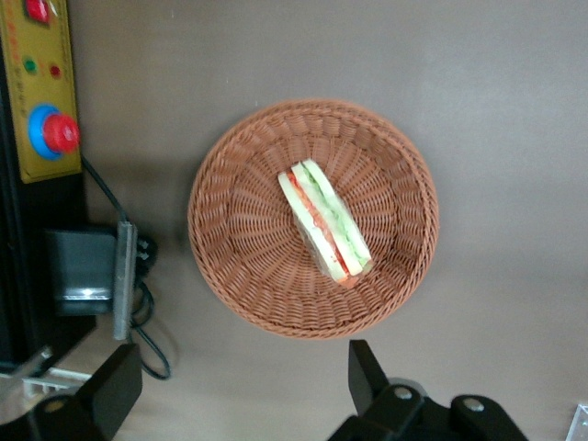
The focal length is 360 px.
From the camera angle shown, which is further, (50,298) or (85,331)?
(85,331)

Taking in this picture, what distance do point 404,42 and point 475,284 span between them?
322 mm

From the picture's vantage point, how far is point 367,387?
11.5 cm

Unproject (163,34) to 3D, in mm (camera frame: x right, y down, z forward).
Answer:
(-156, -223, 413)

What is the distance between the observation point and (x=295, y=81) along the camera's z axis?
421 millimetres

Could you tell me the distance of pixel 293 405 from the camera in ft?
1.806

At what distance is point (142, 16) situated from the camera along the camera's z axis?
0.409 m

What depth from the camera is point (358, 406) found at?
0.129 m

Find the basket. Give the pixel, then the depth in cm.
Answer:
(231, 266), 46.6 cm

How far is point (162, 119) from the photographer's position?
439 millimetres

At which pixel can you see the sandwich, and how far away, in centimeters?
[326,220], 37.5 centimeters

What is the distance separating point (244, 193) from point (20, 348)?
299 mm

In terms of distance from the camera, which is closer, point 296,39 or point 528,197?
point 296,39

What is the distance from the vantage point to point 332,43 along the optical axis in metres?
0.408

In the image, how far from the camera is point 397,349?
515 mm

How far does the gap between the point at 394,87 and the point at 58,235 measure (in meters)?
0.428

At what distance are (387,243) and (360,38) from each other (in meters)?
0.248

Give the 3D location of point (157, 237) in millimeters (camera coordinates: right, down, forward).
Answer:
(-188, 17, 482)

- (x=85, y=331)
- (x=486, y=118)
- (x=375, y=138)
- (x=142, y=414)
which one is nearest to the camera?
(x=375, y=138)
